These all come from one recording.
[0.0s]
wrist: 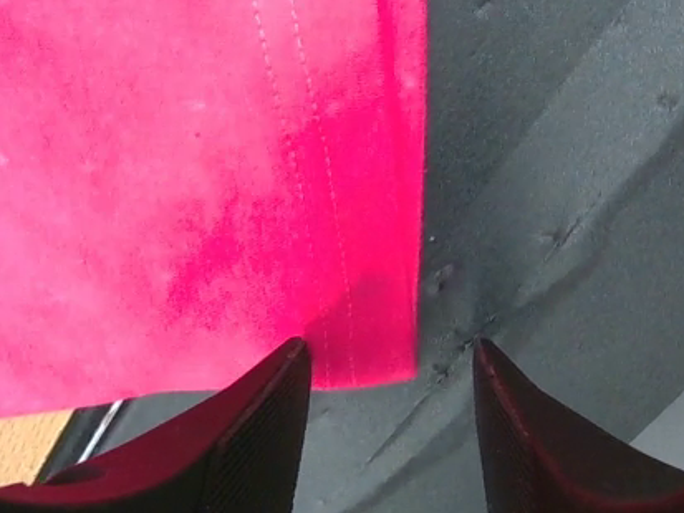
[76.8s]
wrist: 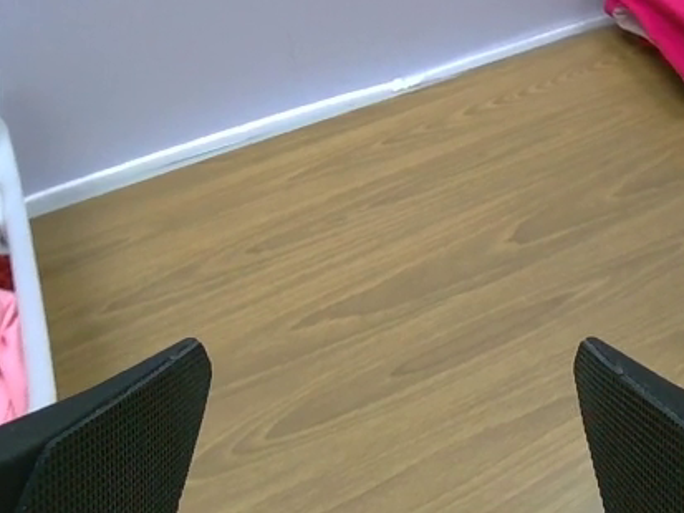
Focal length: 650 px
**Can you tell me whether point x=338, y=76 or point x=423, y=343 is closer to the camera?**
point x=423, y=343

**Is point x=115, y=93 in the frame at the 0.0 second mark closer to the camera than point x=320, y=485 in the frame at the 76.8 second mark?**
yes

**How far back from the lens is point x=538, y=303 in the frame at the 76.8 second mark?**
approximately 48.0 centimetres

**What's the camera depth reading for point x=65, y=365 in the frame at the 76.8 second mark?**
approximately 50.6 centimetres

